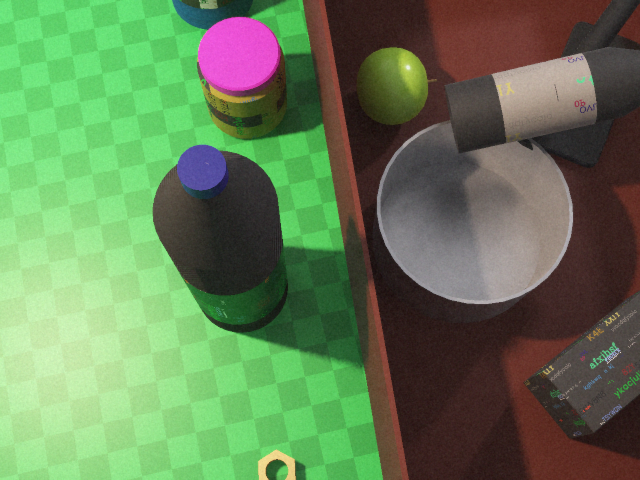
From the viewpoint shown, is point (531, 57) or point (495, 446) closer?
point (495, 446)

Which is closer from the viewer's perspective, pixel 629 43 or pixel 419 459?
pixel 419 459

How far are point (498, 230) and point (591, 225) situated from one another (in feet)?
0.30

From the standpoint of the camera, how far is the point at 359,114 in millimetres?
868

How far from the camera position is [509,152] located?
79.7 cm

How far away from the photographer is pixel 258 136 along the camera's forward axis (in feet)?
2.81

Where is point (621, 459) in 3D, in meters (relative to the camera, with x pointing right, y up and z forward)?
(0.272, -0.198, 0.772)

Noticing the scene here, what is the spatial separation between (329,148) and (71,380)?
1.073 feet

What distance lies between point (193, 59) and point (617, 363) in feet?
1.67

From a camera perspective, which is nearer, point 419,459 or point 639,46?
point 419,459

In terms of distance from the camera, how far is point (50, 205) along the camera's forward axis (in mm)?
841

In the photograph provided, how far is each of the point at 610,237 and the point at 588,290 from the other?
0.194 feet

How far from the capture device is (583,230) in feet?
2.74

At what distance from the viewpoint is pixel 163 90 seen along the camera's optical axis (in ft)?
2.88

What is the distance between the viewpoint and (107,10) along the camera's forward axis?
2.965 feet

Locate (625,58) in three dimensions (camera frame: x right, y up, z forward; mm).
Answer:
(247, 147, 692)

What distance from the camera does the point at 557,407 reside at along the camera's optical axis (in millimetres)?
749

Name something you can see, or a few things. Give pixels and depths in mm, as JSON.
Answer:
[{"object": "jar", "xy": [243, 77], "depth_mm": 764}]
